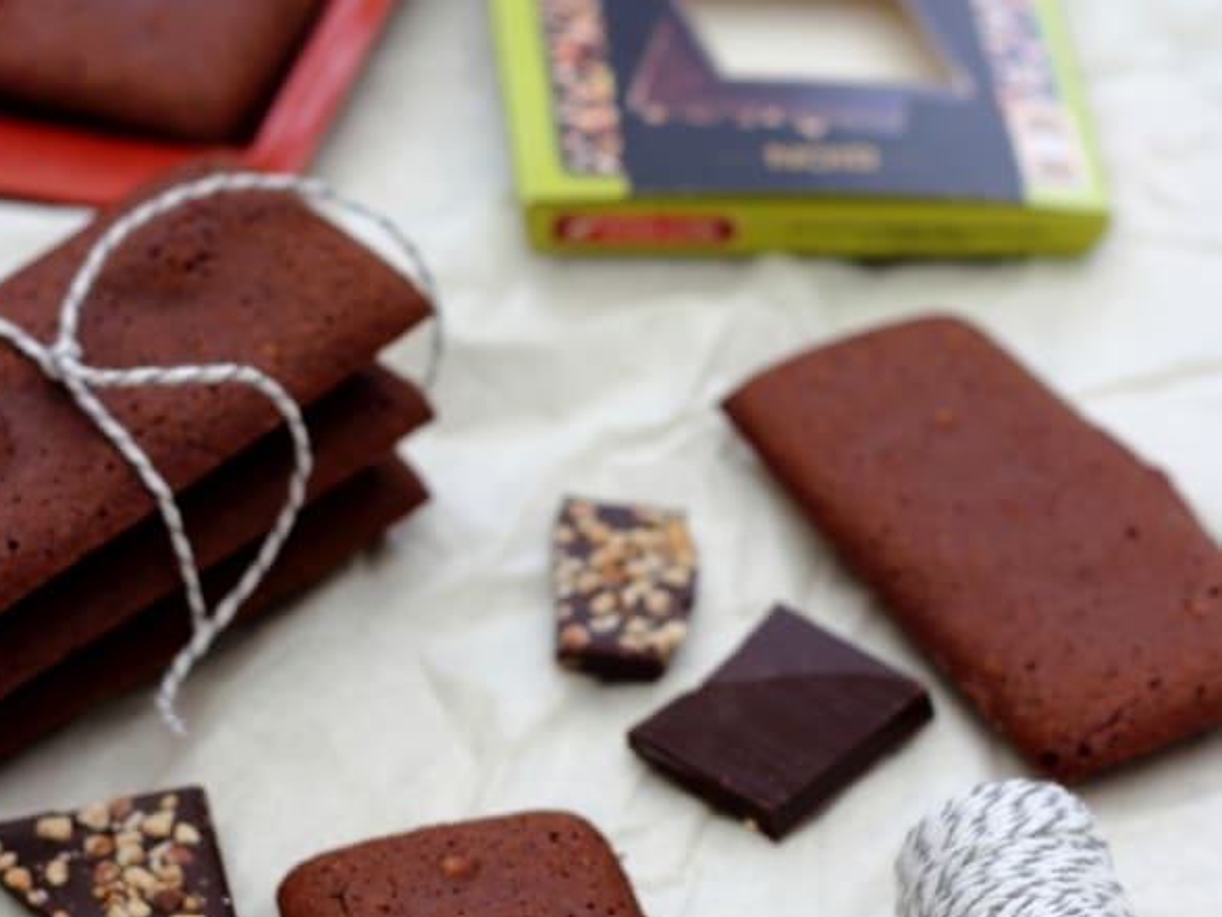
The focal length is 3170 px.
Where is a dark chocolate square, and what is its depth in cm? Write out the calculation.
Location: (782, 724)
Edge pixels: (651, 764), (919, 685)
Size in pixels = √((919 - 651)² + (764 - 685)²) = 279 px
Physical size ≈ 3.9 cm
Depth = focal length · physical size / size in pixels = 3170 · 3.9 / 279 = 44.3 cm
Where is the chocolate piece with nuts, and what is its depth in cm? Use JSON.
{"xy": [131, 893], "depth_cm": 42.1}
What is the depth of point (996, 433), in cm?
46.9
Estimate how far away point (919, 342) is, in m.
0.484
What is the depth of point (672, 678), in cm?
45.9
